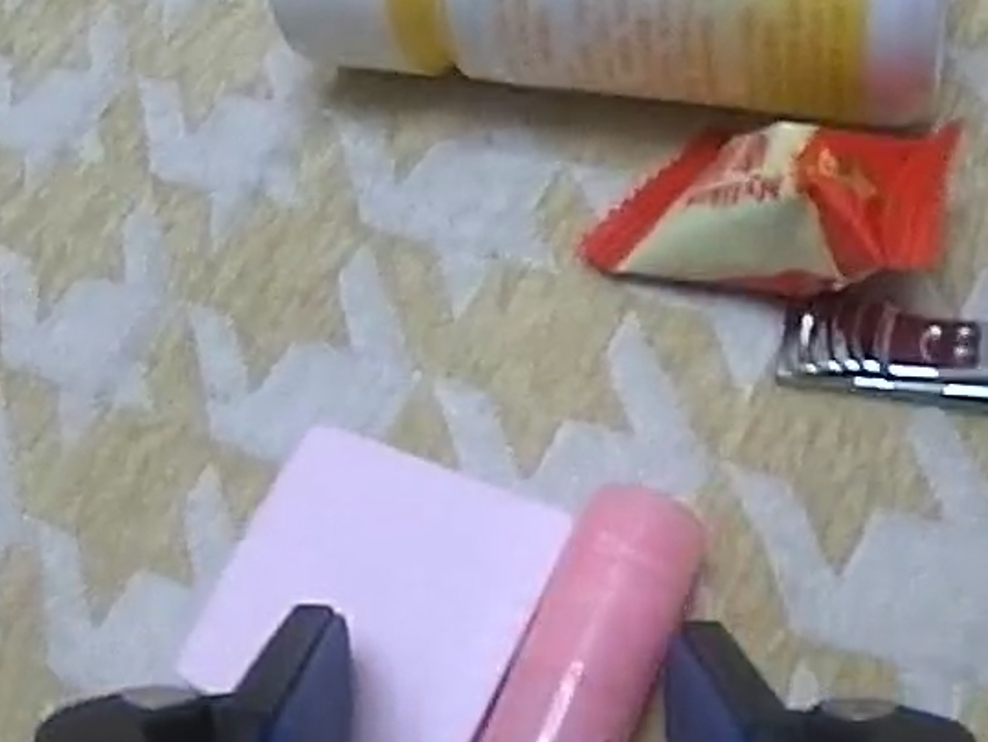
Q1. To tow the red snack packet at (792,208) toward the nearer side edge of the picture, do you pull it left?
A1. No

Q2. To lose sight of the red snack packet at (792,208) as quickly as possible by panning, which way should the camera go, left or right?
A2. Left

